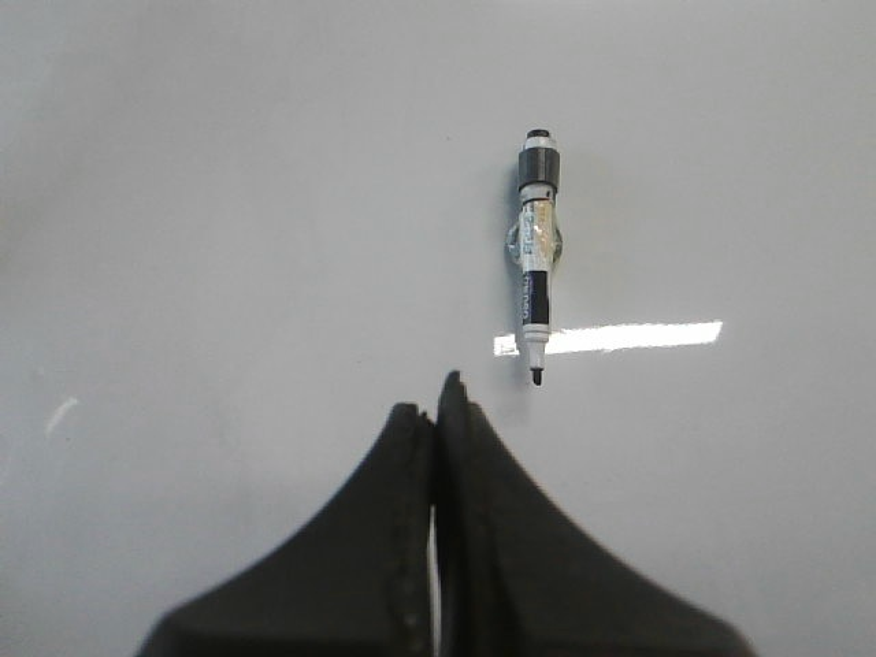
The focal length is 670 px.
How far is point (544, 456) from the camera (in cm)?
35.6
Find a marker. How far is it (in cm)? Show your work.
Pixel: (534, 238)
Opposite edges: (522, 333), (549, 132)
Size in the image = sqrt((549 - 522)^2 + (333 - 132)^2) = 203 px
Physical size: about 10.9 cm
Distance = focal length * physical size / size in the image = 670 * 10.9 / 203 = 36.0 cm
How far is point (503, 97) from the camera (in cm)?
38.6
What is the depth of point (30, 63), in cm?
39.2
